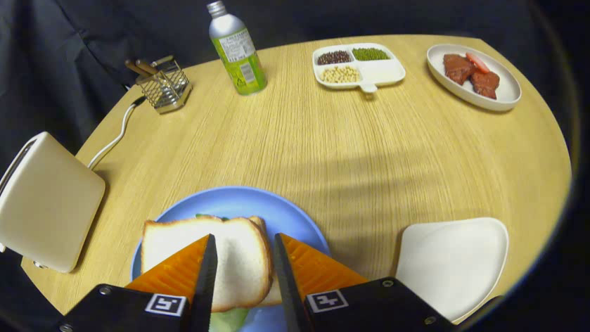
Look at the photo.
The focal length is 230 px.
Query: depth of the spot at pixel (356,173) relative to the top bread slice at (243,263), how much more
Use a full sentence.
Result: Along the optical axis, the spot at pixel (356,173) is offset behind the top bread slice at (243,263) by 11.2 cm.
Query: For this photo, is the spot at pixel (287,278) or the spot at pixel (403,200) closer to the camera? Use a full sentence.
Result: Of the spot at pixel (287,278) and the spot at pixel (403,200), the one in front from the camera's view is the spot at pixel (287,278).
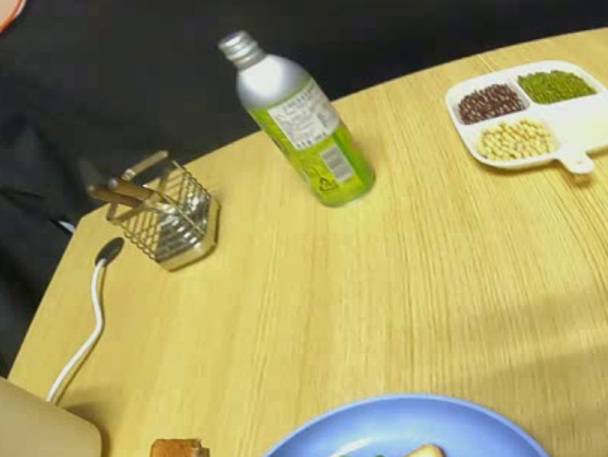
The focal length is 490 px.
Query: depth of the spot at pixel (529,62) relative to the spot at pixel (135,405), how much more
Use a full sentence.
Result: Along the optical axis, the spot at pixel (529,62) is offset behind the spot at pixel (135,405) by 10.3 cm.
Query: For this photo, is the bottle at (308,134) or the spot at pixel (412,432) closer to the camera? Use a full sentence.
Result: Of the bottle at (308,134) and the spot at pixel (412,432), the one in front from the camera's view is the spot at pixel (412,432).
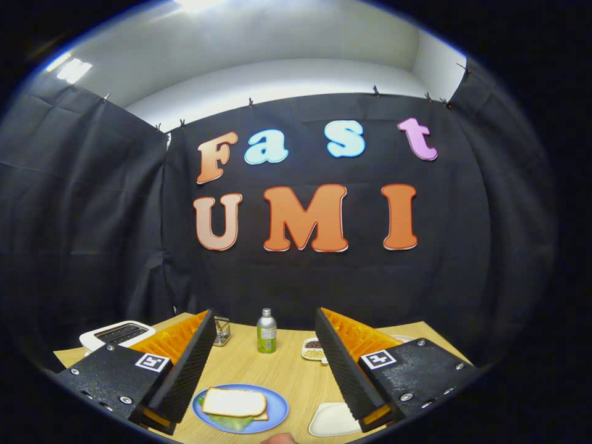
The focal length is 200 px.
Query: depth of the spot at pixel (246,172) relative to the table at (291,370), how much more
Use a full sentence.
Result: Along the optical axis, the spot at pixel (246,172) is offset behind the table at (291,370) by 57.4 cm.
Query: For this photo, is the spot at pixel (315,175) or the spot at pixel (224,354) closer to the camera? Use a full sentence.
Result: Of the spot at pixel (315,175) and the spot at pixel (224,354), the one in front from the camera's view is the spot at pixel (224,354).
